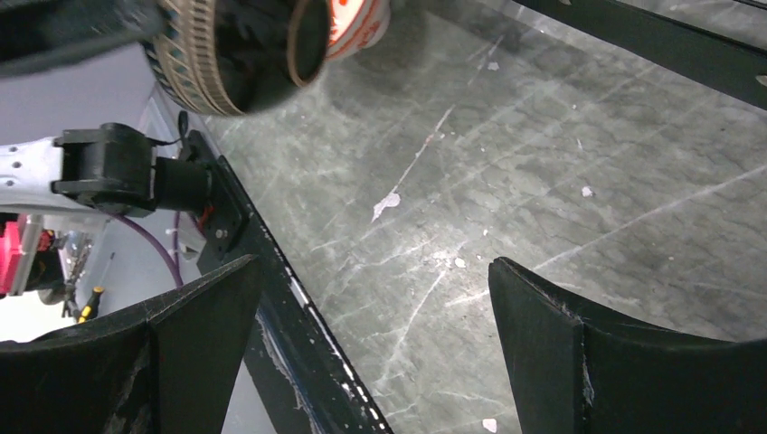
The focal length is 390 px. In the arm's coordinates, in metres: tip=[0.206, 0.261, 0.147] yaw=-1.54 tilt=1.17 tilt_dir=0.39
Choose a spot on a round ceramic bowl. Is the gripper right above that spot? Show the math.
Round ceramic bowl: pixel (238, 51)
Where the gripper would land: (516, 272)
Offset right in the picture ≈ -0.062 m
Offset up in the picture ≈ 0.099 m
Picture right, in the arm's axes = (cos(yaw), sin(yaw)) = (cos(-1.54), sin(-1.54)) = (0.031, -1.000)
Picture up, in the arm's axes = (-sin(yaw), cos(yaw)) = (1.000, 0.031)
Move = offset right × picture right + offset up × picture up = -0.062 × (0.031, -1.000) + 0.099 × (1.000, 0.031) = (0.097, 0.065) m
Target = tip + move = (0.206, 0.261) + (0.097, 0.065) = (0.303, 0.326) m
Distance to move = √(0.097² + 0.065²) = 0.117 m
Lined up (within 0.02 m)? 0.117 ≥ 0.02, so no
